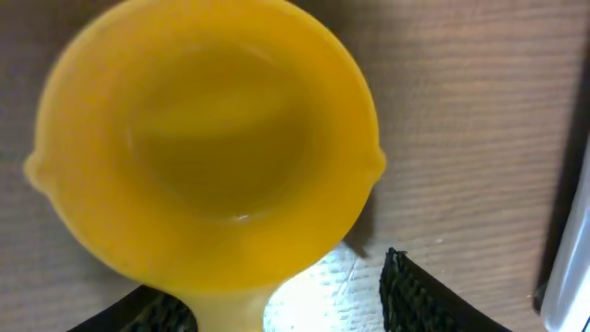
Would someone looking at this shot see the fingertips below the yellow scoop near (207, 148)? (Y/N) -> Y.
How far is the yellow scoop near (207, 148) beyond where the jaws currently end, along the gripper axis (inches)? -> 0.4 in.
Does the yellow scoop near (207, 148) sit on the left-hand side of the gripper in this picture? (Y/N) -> Y.
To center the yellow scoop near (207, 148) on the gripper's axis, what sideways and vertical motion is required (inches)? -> Left 1.0 in, up 1.5 in.
